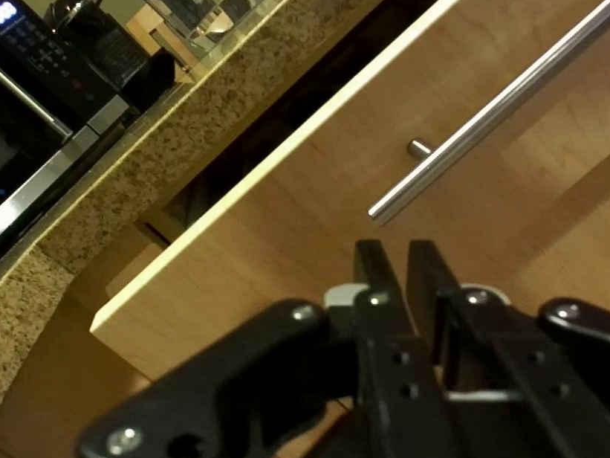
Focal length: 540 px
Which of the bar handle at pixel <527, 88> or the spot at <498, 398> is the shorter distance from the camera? spot at <498, 398>
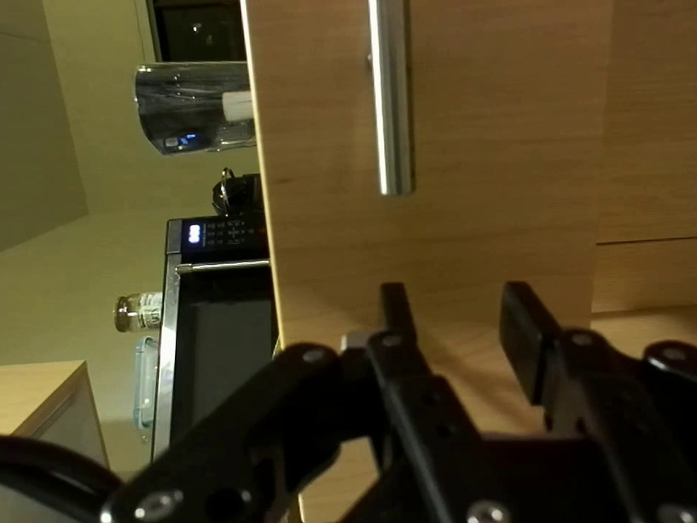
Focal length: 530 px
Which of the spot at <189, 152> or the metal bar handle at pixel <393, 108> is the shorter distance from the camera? metal bar handle at pixel <393, 108>
